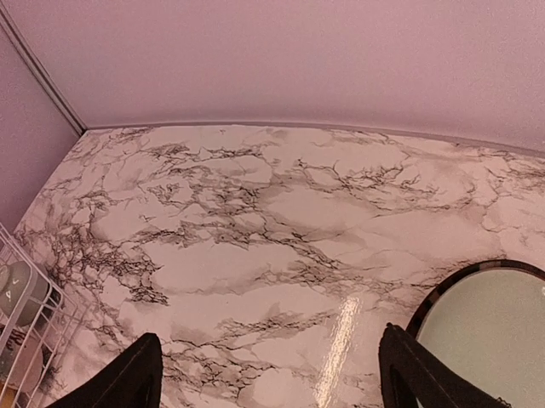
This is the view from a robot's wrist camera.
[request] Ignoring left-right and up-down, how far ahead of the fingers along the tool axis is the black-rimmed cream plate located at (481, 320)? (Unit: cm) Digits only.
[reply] 7.7
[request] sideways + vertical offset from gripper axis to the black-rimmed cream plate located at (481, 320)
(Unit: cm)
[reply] right: 20.4, down: 10.6
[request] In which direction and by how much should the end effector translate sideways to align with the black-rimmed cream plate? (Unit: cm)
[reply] right: 20.4
